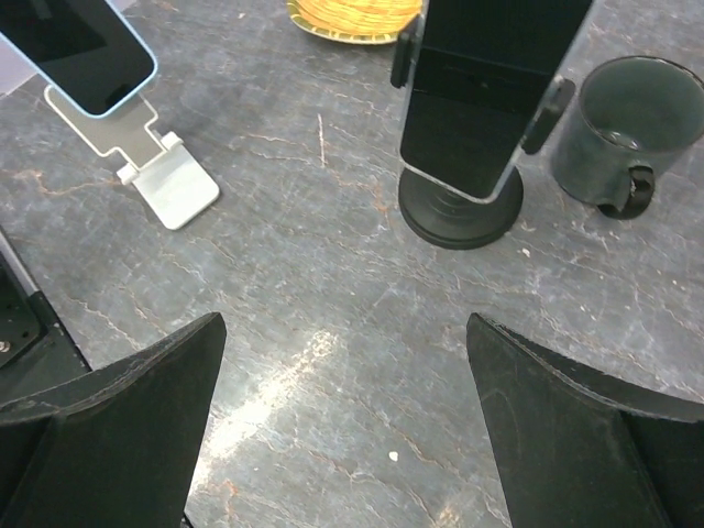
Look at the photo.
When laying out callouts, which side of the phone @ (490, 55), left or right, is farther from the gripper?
right
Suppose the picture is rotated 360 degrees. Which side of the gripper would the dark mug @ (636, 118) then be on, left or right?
right
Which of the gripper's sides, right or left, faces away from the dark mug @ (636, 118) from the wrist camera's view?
left
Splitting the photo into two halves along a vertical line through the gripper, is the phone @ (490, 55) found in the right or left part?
right
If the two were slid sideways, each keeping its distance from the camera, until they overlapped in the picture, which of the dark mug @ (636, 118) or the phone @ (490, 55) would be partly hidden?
the dark mug
